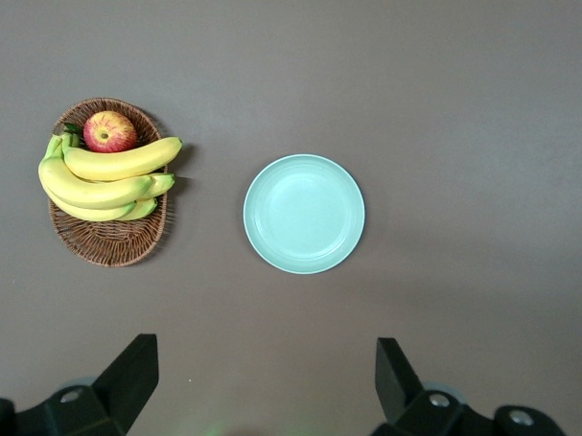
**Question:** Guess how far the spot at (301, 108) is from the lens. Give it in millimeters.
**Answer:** 611 millimeters

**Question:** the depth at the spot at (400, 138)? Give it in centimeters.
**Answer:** 60.8 centimeters

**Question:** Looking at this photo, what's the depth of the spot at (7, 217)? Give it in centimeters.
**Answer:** 66.7 centimeters

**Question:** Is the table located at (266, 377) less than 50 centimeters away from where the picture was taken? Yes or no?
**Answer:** no

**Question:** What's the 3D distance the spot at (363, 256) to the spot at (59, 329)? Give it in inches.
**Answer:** 22.9 inches

